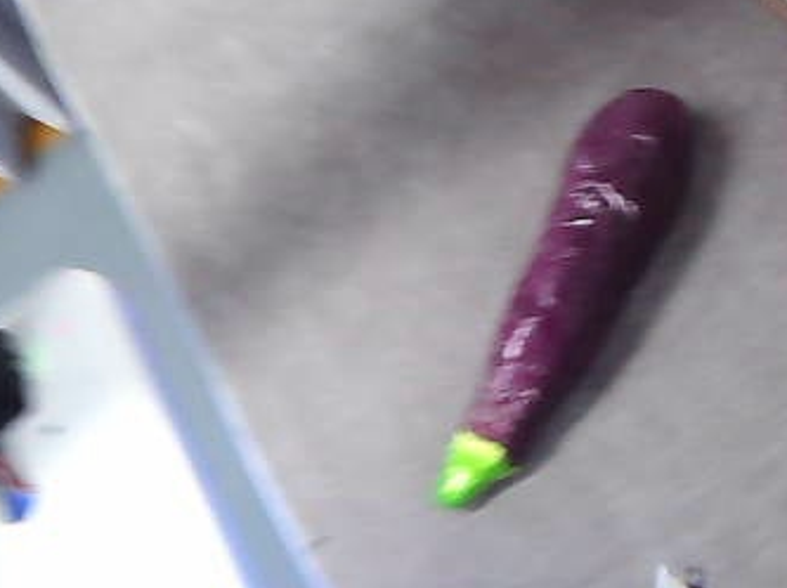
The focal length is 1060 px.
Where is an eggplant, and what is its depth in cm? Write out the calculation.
Pixel: (570, 289)
Edges: (502, 480), (662, 91)
Apparent span = sqrt((662 - 502)**2 + (480 - 91)**2) = 421 px
Actual span ~ 15.3 cm
Distance = focal length * actual span / apparent span = 1060 * 15.3 / 421 = 38.5 cm
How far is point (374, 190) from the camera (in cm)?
47.5
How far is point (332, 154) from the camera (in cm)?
49.3
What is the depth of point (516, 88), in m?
0.458
